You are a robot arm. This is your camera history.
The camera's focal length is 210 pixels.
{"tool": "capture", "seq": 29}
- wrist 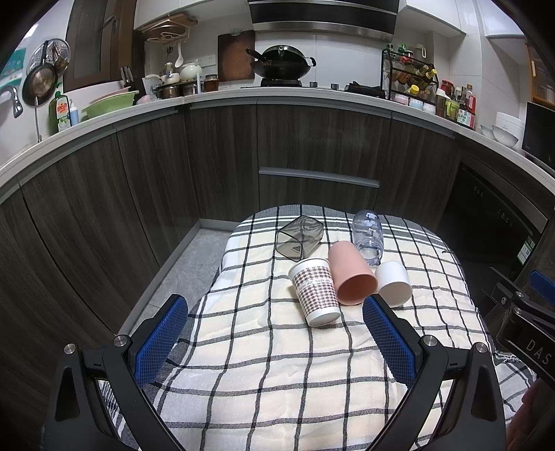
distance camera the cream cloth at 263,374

0.247 metres

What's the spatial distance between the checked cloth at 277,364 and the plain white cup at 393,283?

0.218 metres

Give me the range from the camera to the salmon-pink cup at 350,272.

0.315 metres

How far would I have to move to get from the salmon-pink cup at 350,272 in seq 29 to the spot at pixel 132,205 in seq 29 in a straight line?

0.776 metres

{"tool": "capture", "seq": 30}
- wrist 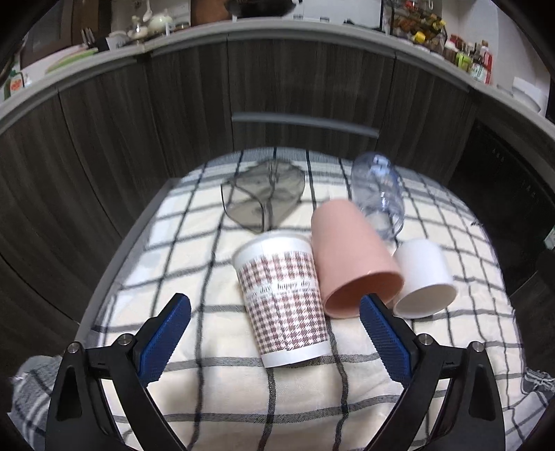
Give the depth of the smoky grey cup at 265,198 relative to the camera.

0.237 metres

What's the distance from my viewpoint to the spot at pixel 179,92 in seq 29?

1.133 metres

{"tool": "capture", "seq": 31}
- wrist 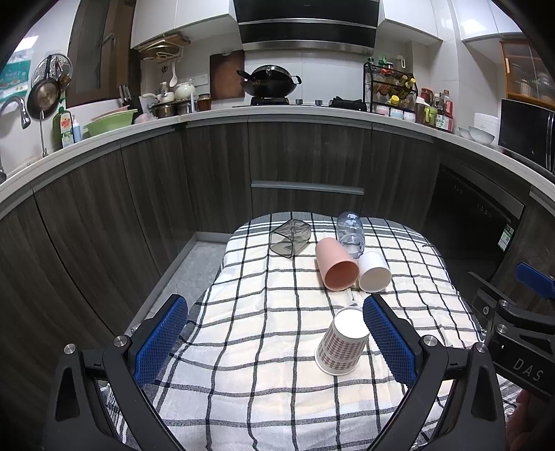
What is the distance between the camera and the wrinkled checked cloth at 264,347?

0.305 metres

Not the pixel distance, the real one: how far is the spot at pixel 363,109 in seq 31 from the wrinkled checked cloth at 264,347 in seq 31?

1.196 metres

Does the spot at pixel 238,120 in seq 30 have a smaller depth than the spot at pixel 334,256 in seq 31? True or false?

false

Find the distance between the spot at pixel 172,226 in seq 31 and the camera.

1.036 metres

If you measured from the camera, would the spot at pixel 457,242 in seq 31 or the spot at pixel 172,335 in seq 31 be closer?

the spot at pixel 172,335 in seq 31

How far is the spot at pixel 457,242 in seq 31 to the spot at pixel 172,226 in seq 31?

1.397 metres

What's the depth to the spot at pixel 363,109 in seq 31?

0.952 metres

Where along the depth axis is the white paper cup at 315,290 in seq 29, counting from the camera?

0.302 metres

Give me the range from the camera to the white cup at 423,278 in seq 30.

0.151 metres

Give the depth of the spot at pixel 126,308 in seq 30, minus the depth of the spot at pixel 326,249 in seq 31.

-0.249 metres

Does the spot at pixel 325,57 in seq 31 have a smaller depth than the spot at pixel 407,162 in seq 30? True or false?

false

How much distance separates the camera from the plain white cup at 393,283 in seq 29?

0.302 metres

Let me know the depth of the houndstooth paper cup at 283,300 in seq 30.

0.140 metres

